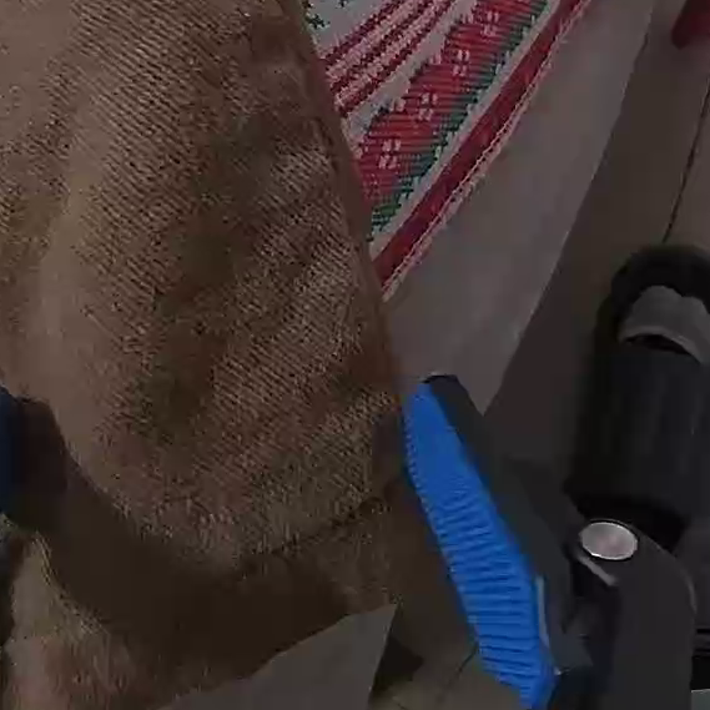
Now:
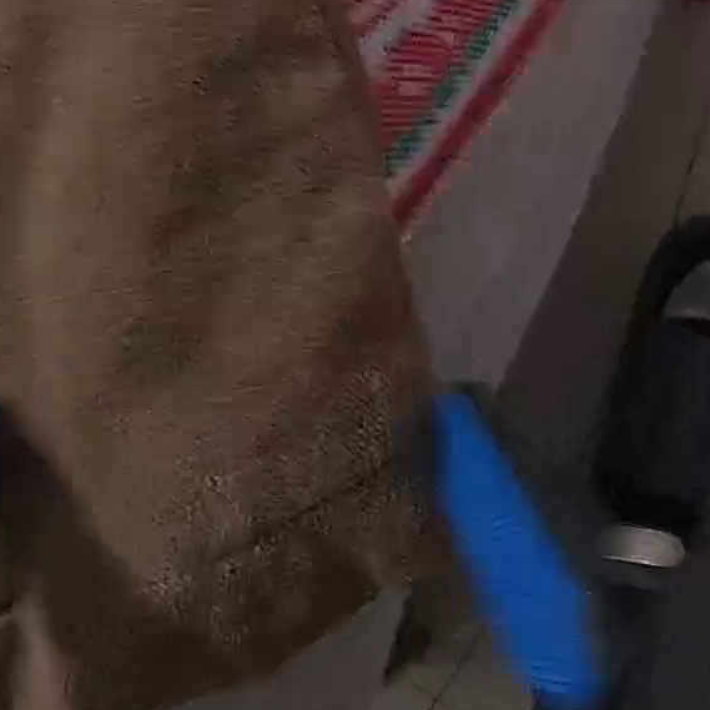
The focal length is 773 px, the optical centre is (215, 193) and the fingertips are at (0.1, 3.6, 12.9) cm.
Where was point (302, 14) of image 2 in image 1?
[293, 101]
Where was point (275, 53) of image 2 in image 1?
[269, 138]
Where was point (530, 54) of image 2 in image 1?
[510, 121]
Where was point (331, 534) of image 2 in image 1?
[313, 565]
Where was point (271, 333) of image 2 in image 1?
[263, 389]
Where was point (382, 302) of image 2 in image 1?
[363, 357]
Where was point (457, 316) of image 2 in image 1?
[439, 359]
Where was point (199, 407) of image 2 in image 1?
[197, 457]
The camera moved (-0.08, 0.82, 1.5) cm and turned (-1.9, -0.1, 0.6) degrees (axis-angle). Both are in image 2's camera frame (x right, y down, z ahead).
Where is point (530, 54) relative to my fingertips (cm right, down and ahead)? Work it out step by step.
Same point in image 1: (510, 121)
Lens distortion: too large to triangulate
Depth ≈ 17.8 cm
Right of the camera ≈ 7.8 cm
Down from the camera ≈ -3.5 cm
From the fingertips = (right, down, depth) - fingertips = (7.8, -3.5, 17.8) - (0.1, 3.6, 12.9) = (7.7, -7.1, 4.9) cm
If I closed now, would that point be between the fingertips? no
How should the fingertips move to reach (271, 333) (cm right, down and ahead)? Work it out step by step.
Same point in image 1: (263, 389)
Lens distortion: too large to triangulate
Depth ≈ 11.0 cm
Right of the camera = (x - centre x) × depth / focal length = (271 - 215) × 11.0 / 773 = 0.8 cm
Down from the camera = (y - centre y) × depth / focal length = (333 - 193) × 11.0 / 773 = 2.0 cm
From the fingertips = (right, down, depth) - fingertips = (0.8, 2.0, 11.0) - (0.1, 3.6, 12.9) = (0.7, -1.6, -1.9) cm
If I closed now, would that point be between the fingertips? no
